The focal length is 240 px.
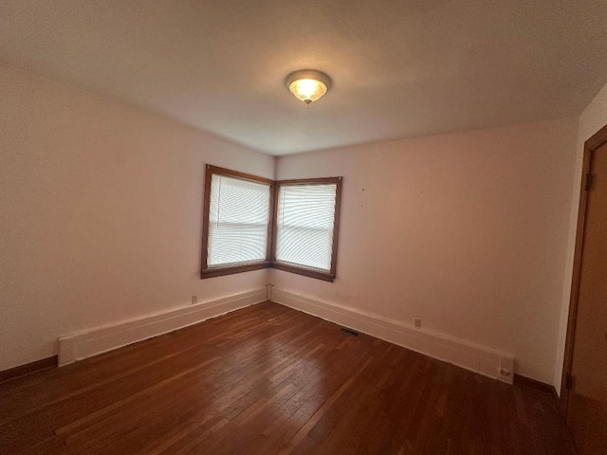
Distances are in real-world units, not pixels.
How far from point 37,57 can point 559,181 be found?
421 cm

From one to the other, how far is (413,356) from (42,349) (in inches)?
138

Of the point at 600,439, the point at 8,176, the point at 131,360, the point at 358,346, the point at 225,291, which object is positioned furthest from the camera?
the point at 225,291

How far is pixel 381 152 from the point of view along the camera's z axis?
10.1 ft

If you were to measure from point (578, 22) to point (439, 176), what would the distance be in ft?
5.23

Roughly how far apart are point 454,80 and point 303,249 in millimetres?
2769

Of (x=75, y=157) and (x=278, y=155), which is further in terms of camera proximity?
(x=278, y=155)

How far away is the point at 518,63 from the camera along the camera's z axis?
57.9 inches

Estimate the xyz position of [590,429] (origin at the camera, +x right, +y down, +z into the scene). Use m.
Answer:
(1.73, 1.22, 1.46)

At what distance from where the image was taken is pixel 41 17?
1.34 m

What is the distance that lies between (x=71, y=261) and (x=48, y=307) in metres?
0.41

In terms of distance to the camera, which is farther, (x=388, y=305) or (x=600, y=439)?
(x=388, y=305)

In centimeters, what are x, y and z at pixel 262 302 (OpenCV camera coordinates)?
(-69, 126, 403)

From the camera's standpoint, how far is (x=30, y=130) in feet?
6.31

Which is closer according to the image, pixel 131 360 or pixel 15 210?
pixel 15 210

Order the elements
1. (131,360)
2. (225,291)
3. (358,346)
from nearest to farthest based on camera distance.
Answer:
(131,360), (358,346), (225,291)

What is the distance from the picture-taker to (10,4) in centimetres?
126

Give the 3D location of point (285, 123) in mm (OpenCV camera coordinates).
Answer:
(-205, -1150, 2680)

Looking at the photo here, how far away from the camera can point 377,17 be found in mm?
1222

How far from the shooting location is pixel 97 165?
2262mm

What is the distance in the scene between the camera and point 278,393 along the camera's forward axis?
1.94 m

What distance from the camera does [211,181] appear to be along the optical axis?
3197mm

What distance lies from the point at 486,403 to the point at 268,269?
3156 millimetres
